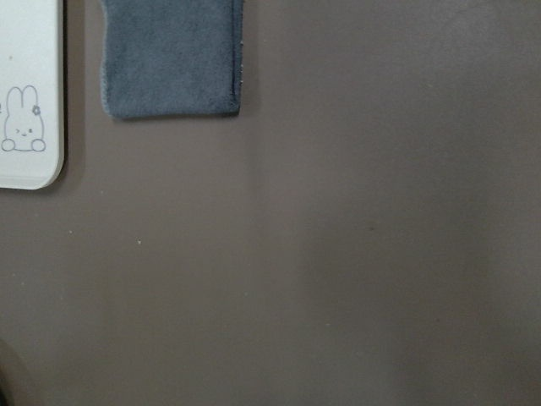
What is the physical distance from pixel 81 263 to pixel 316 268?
0.227m

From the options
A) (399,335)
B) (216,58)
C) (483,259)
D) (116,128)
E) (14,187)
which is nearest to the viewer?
(483,259)

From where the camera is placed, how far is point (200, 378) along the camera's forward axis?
13.04 inches

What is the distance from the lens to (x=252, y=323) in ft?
1.021

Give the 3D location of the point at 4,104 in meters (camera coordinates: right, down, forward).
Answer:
(-0.264, -0.096, 0.384)

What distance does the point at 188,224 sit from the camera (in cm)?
32.5

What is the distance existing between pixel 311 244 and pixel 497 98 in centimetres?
15.4

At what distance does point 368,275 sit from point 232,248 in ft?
0.350

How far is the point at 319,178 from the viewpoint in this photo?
284mm

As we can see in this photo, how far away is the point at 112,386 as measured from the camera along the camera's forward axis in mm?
365

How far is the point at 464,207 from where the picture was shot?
9.93 inches

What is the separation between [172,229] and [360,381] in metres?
0.190

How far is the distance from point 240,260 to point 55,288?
20.4 cm

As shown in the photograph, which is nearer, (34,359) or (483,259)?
(483,259)

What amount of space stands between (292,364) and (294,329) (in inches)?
1.09

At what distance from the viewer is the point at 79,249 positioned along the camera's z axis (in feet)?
1.210

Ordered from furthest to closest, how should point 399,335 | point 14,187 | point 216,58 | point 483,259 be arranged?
point 14,187 > point 216,58 > point 399,335 > point 483,259

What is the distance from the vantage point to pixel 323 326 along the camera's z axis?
291 mm

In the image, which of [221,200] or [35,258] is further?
[35,258]

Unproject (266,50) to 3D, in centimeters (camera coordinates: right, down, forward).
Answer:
(-0.4, -11.3, 29.2)

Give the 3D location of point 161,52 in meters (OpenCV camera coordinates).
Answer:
(-0.089, -0.121, 0.317)

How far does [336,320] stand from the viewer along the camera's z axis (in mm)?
287
